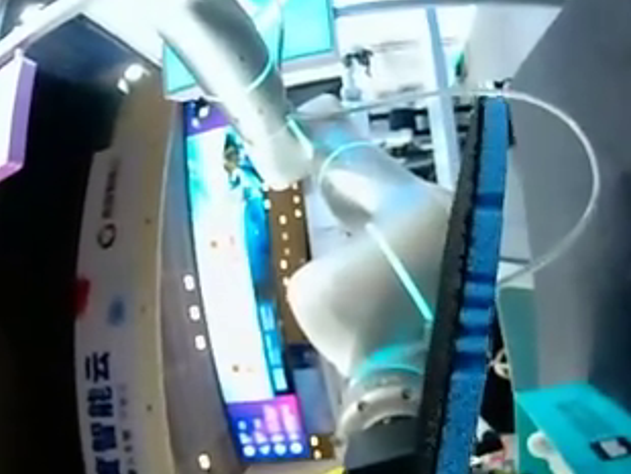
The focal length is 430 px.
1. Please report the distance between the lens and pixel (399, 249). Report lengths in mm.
330 millimetres
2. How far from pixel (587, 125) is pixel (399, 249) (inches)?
17.2 inches
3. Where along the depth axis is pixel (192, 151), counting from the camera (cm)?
658.0 centimetres
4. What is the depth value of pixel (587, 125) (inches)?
21.4 inches
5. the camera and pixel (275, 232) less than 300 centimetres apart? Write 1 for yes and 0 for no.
0
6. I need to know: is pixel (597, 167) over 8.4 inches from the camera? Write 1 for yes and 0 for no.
1
